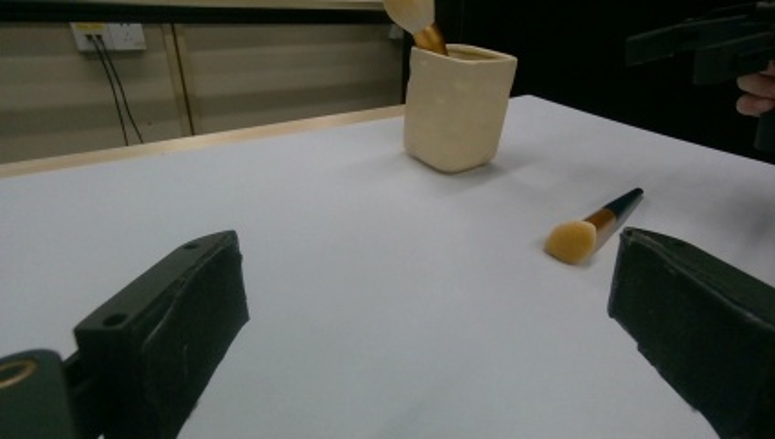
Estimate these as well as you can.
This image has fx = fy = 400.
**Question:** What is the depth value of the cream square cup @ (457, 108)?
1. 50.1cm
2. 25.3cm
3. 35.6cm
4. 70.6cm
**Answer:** 3

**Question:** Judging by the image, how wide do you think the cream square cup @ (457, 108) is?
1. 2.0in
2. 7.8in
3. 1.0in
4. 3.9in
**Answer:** 4

